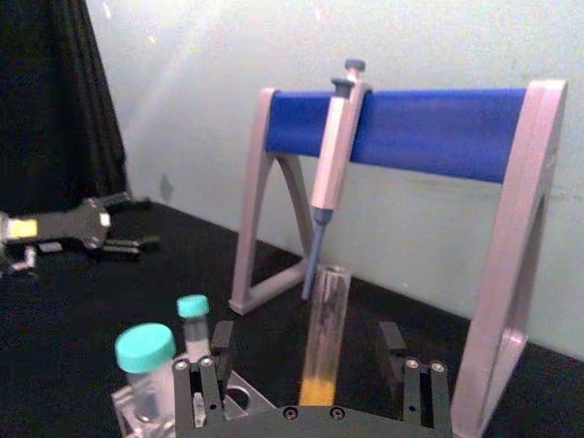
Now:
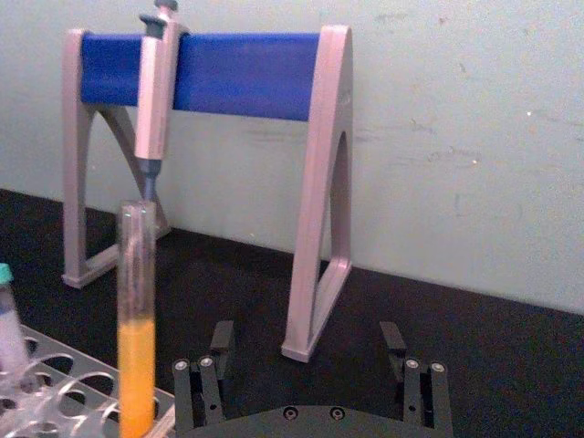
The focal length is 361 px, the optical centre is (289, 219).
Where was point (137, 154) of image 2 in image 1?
[312, 203]
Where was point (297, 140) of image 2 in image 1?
[468, 195]
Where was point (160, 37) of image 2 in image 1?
[347, 97]
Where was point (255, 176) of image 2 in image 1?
[416, 226]
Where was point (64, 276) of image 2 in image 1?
[230, 302]
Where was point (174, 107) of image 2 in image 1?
[351, 159]
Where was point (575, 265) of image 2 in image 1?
out of view
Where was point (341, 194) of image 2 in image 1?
[526, 261]
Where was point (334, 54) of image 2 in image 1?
[543, 112]
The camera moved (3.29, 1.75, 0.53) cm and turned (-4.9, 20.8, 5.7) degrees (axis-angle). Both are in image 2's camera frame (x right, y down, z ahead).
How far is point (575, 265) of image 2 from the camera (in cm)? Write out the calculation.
In image 1: out of view, so can't triangulate
Estimated depth ≈ 37.6 cm
